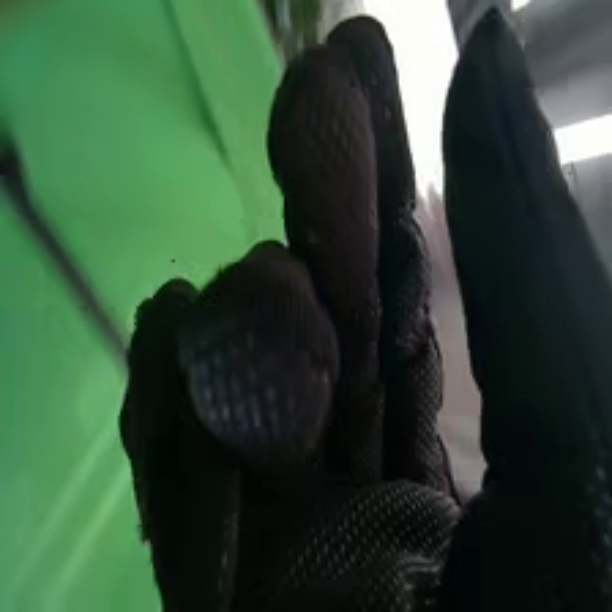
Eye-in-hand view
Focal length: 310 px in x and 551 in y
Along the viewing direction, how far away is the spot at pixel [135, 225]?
110.6 cm
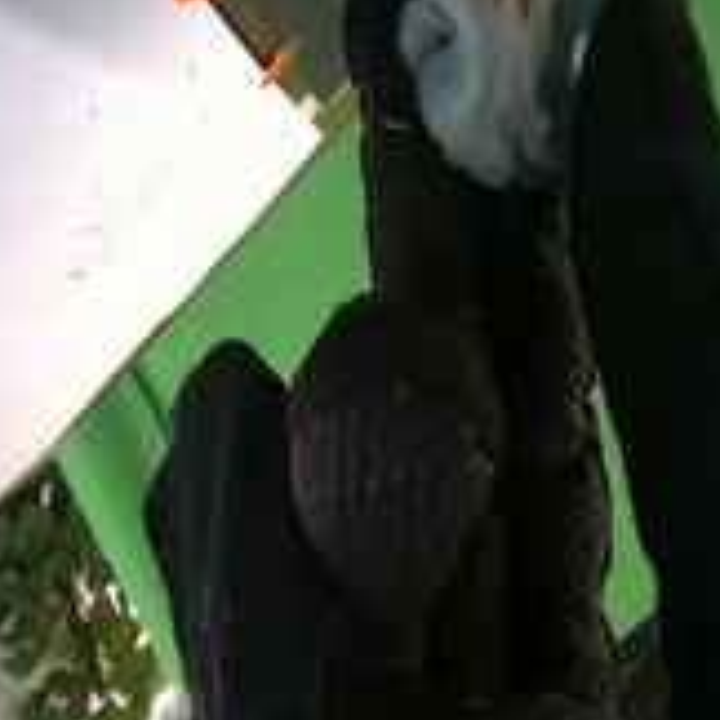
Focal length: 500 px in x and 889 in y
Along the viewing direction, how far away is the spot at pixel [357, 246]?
130.6 cm
